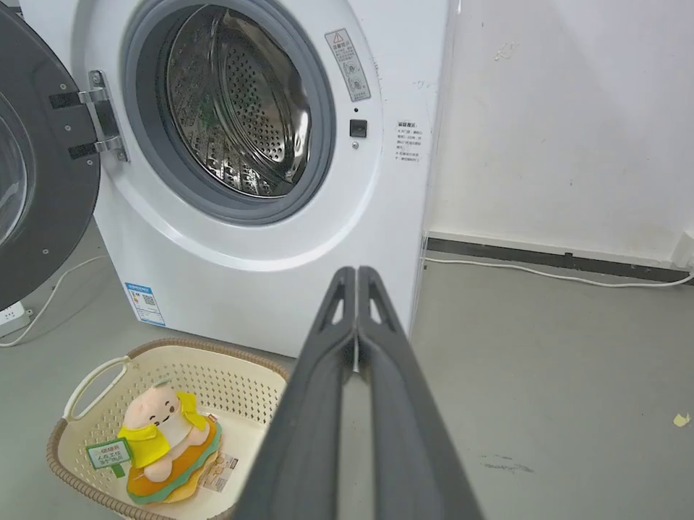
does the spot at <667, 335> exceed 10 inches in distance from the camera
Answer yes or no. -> yes
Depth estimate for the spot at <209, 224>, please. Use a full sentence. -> The image puts the spot at <209, 224> at a depth of 24.2 inches.
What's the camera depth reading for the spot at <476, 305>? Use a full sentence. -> The camera depth at the spot at <476, 305> is 35.3 inches.
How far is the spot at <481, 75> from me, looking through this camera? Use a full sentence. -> The depth of the spot at <481, 75> is 32.4 inches.
